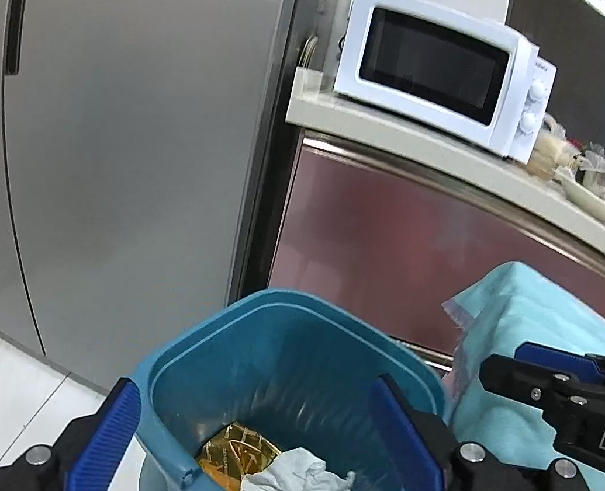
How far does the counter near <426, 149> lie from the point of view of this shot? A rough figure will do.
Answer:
Approximately 0.51 meters.
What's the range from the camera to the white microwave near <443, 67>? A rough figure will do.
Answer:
Approximately 0.61 meters.
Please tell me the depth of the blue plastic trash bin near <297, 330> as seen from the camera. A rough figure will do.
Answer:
Approximately 0.33 meters.
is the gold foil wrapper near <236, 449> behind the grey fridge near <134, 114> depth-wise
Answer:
No.
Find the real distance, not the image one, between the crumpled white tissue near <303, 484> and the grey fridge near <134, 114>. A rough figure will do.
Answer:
Approximately 0.54 meters.
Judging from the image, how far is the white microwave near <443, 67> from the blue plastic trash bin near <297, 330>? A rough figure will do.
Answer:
Approximately 0.59 meters.
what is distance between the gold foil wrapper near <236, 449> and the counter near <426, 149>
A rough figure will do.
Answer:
Approximately 0.48 meters.
